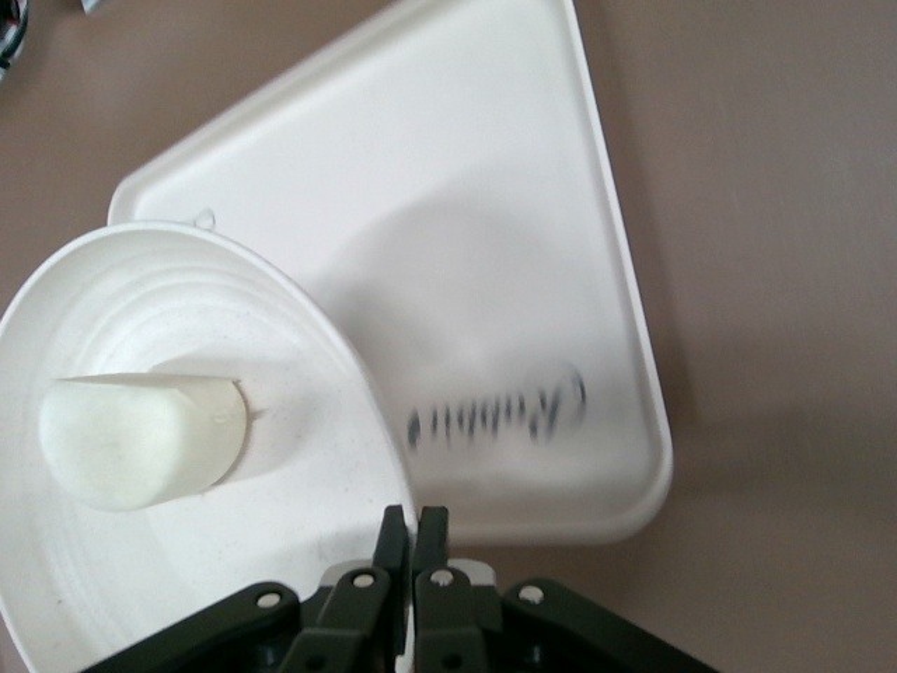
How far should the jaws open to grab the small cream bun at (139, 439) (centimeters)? 4.2 centimeters
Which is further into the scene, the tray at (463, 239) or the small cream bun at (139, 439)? the tray
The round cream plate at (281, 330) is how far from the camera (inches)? 7.0 inches
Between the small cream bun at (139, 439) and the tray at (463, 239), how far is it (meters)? 0.140 meters
